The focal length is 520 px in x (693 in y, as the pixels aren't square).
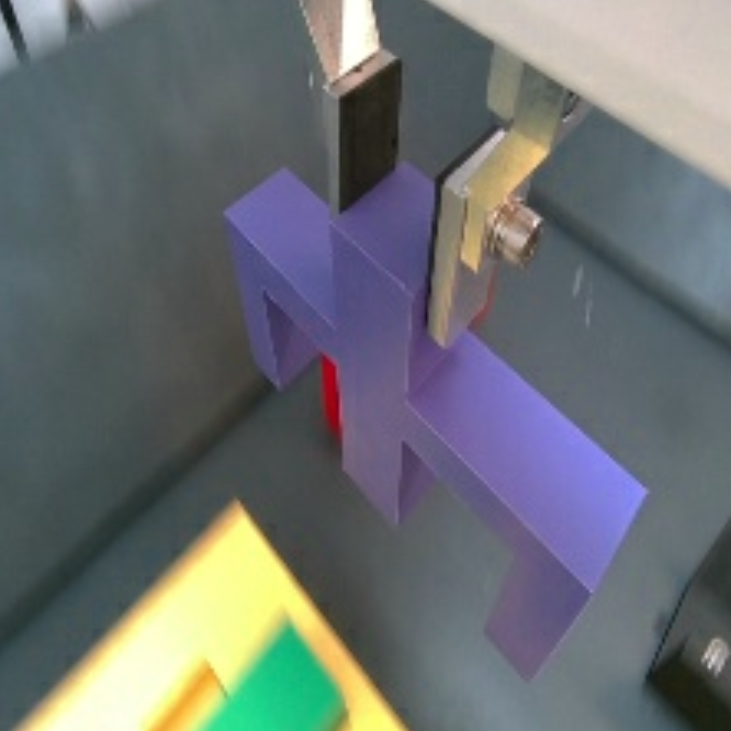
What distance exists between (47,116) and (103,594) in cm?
21.4

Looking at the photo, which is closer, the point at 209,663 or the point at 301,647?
the point at 301,647

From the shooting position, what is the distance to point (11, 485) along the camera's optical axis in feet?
0.954

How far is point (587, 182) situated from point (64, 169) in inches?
16.00

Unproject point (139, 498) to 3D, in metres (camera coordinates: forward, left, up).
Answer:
(0.337, 0.147, -0.065)

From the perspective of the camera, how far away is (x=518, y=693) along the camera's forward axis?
28.2cm

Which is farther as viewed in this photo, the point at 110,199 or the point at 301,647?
the point at 110,199

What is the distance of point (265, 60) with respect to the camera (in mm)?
374

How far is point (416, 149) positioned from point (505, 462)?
13.46 inches

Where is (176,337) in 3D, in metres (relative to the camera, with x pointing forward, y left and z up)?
(0.340, 0.124, 0.014)

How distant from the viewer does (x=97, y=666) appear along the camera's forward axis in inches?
9.31

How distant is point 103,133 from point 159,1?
0.258 ft

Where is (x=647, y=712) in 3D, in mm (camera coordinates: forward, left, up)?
(276, -154, -142)

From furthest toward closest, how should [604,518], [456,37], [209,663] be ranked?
[456,37] → [209,663] → [604,518]

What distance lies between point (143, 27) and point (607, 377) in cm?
37.3

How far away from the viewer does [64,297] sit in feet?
1.000

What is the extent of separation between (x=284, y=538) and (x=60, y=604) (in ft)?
0.439

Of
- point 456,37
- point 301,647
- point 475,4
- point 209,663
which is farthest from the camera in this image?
point 456,37

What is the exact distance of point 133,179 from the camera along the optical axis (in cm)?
32.6

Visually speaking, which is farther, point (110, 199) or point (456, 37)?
point (456, 37)

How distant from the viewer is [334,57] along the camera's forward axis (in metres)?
0.133

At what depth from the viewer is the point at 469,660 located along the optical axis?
29.0 cm

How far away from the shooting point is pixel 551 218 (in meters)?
0.481
